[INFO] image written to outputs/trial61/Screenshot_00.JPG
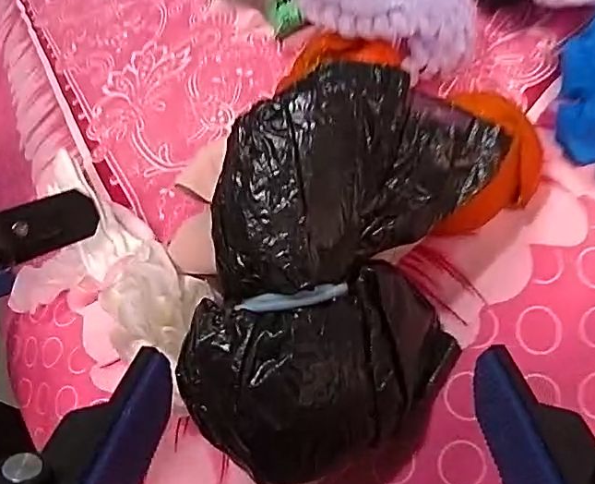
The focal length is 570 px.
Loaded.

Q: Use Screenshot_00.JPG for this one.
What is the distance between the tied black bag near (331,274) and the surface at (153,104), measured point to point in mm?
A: I get 201 mm.
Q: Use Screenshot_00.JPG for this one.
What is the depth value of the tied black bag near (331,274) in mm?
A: 150 mm or so.
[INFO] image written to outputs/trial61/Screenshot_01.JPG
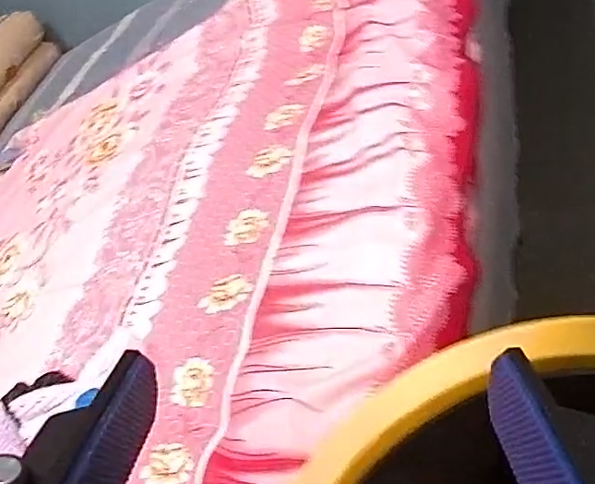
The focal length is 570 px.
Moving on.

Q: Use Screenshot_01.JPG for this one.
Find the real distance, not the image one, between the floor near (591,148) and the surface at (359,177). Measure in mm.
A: Just about 723 mm.
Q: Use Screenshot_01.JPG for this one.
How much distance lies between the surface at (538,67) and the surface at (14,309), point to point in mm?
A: Looks like 1234 mm.
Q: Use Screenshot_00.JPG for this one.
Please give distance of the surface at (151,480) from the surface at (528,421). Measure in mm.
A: 146 mm or so.
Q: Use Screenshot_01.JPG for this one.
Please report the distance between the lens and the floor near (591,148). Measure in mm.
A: Its depth is about 1005 mm.
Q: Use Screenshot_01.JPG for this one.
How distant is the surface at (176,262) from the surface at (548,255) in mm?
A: Looks like 639 mm.
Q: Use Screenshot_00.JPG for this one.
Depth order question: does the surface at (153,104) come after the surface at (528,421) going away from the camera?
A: yes
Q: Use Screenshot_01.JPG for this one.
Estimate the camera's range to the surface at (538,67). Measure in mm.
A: Approximately 1244 mm.
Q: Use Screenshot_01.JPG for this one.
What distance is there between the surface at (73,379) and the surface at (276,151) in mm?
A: It's about 333 mm.
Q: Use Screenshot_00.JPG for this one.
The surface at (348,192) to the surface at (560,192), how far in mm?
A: Around 79 mm.
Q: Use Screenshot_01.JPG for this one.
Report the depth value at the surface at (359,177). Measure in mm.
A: Close to 519 mm.
